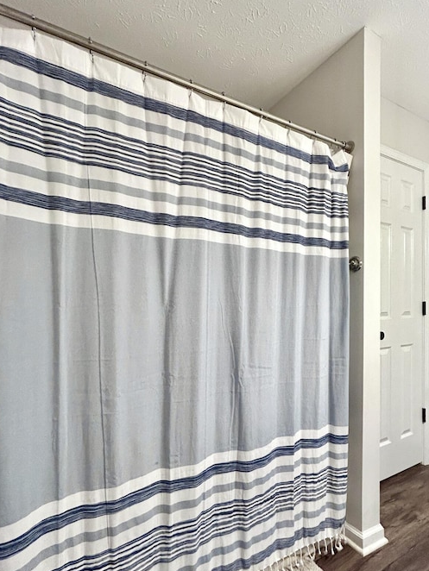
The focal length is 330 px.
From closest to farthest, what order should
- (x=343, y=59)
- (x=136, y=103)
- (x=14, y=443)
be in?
(x=14, y=443), (x=136, y=103), (x=343, y=59)

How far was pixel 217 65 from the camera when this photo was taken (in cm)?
187

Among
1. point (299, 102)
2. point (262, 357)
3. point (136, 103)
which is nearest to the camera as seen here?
point (136, 103)

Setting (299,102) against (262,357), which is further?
(299,102)

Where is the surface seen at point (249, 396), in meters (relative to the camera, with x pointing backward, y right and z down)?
(-1.29, 0.14, 0.45)

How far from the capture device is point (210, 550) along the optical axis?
1.21 meters

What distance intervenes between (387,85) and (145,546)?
2603 millimetres

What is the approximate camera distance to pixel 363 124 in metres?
1.52

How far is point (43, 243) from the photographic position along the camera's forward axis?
3.16ft

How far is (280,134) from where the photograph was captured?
1.41 m

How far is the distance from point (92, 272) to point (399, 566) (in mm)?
1812

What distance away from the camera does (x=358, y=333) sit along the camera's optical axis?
1.53 meters

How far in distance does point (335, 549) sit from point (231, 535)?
0.64 m

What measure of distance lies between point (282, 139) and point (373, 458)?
156cm

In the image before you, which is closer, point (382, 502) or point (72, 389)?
point (72, 389)

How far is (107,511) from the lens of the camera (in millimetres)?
1016

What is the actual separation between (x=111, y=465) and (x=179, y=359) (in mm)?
379

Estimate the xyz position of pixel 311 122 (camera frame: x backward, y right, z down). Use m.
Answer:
(-1.84, 0.55, -0.92)

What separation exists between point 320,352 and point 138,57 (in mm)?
1803

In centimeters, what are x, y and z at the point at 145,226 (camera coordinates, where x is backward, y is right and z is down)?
(-111, -22, -19)

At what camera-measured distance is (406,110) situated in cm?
218

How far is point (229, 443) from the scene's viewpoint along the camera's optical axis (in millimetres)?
1260

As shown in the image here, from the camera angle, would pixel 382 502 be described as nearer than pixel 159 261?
No
